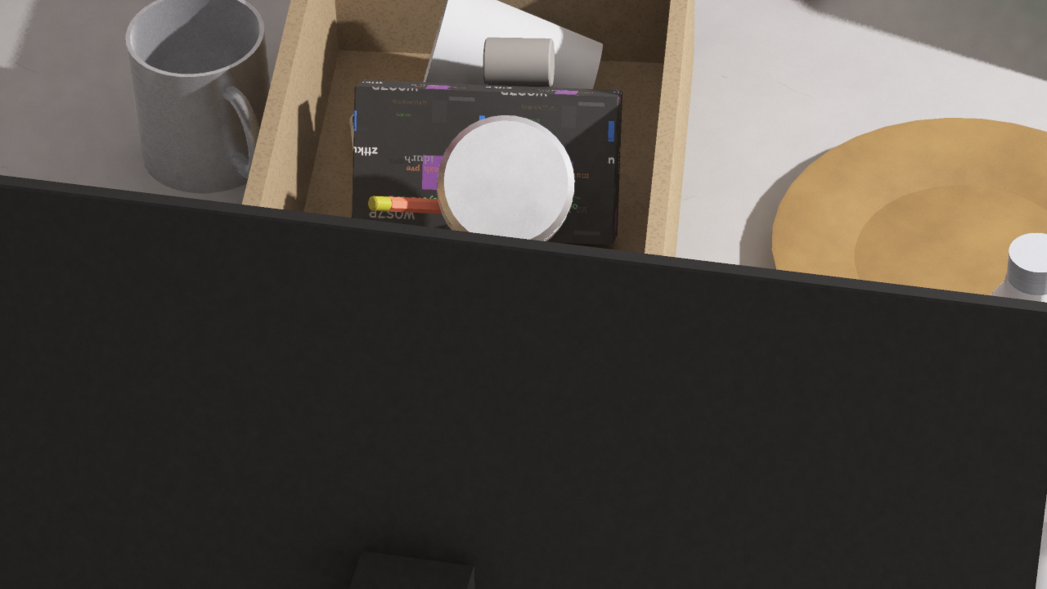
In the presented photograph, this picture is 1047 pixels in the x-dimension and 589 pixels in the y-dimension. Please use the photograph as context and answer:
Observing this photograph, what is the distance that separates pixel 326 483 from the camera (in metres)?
1.539

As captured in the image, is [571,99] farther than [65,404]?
Yes

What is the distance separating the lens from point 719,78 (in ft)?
7.409

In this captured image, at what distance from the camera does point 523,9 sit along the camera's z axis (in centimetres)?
224.7

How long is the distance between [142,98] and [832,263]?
1.529 feet

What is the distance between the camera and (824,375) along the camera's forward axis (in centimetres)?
142.3

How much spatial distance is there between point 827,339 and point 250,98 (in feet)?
2.686

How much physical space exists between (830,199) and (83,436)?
0.733 m

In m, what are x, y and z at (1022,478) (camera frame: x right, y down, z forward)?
(0.221, 0.082, 1.441)

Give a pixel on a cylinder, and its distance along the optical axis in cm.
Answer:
[519, 61], 211.4 cm

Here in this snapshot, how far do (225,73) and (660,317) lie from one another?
762 millimetres

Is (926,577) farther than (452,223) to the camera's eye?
No

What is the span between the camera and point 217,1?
85.94 inches

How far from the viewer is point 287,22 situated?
2124mm

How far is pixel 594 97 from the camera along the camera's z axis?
2.083 m

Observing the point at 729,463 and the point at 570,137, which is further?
the point at 570,137

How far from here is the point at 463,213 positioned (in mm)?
2012

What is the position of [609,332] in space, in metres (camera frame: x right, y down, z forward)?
(0.038, 0.017, 1.433)
